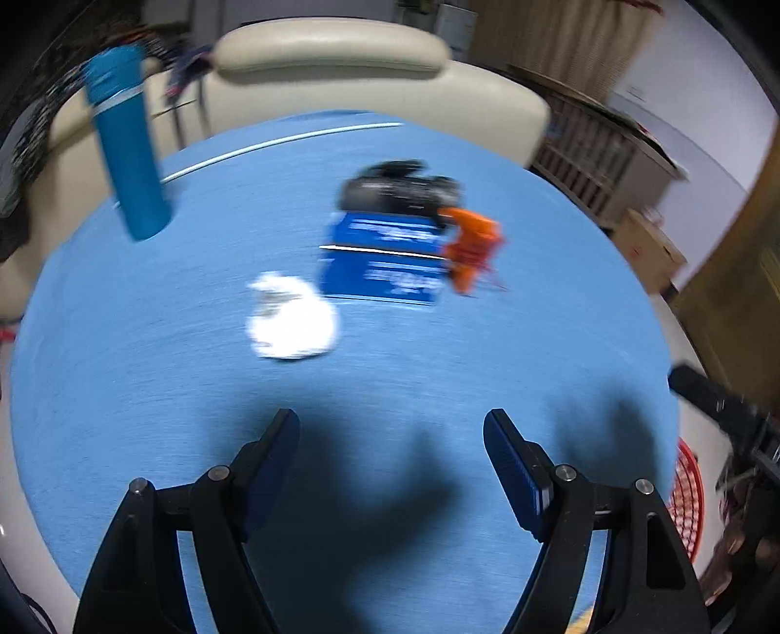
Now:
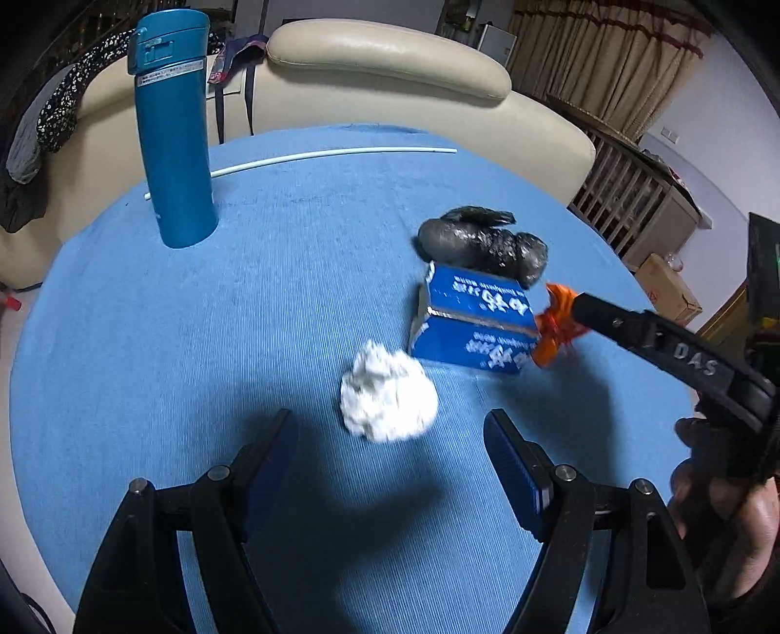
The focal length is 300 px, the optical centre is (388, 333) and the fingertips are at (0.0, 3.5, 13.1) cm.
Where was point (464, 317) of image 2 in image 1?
[362, 247]
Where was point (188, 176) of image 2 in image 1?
[143, 182]
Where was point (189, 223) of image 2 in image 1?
[149, 218]
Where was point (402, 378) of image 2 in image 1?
[294, 300]
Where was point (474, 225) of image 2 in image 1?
[390, 178]
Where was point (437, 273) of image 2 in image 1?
[345, 218]
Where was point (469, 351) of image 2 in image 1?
[372, 279]
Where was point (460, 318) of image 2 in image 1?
[359, 249]
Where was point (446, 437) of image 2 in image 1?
[353, 357]
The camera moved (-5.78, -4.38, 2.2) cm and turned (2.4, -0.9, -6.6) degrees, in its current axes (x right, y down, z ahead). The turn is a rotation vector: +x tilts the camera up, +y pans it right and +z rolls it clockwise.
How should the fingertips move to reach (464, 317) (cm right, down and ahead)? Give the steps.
Match in image 1: (362, 247)
Lens distortion: small
Corrected for the turn = (362, 247) rotated by (-2.4, 0.9, 6.6) degrees = (376, 258)
Shift in x = 376 - 464 = -88 px
Pixels from centre = 376 - 388 = -12 px
Depth = (focal length × move right - pixels from centre × move ahead) / shift = (300 × (-5.78) - (-12) × 2.2) / (-88) = (-1734 - (-26.4)) / (-88) = -1707.6 / (-88) = 19.4 cm
Right of the camera = (x - centre x) × depth / focal length = (464 - 388) × 19.4 / 300 = 4.9 cm
Down from the camera = (y - centre y) × depth / focal length = (317 - 333) × 19.4 / 300 = -1.0 cm
From the fingertips = (right, down, depth) - fingertips = (4.9, -1.0, 19.4) - (0.0, 3.5, 13.1) = (4.9, -4.5, 6.3) cm
If I closed now, would that point be between the fingertips? no
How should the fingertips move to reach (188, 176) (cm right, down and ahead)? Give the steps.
Match in image 1: (143, 182)
Lens distortion: too large to triangulate
Estimated depth ≈ 18.8 cm
Right of the camera ≈ -17.2 cm
Down from the camera ≈ -13.5 cm
From the fingertips = (right, down, depth) - fingertips = (-17.2, -13.5, 18.8) - (0.0, 3.5, 13.1) = (-17.2, -17.0, 5.7) cm
If I closed now, would that point be between the fingertips? no
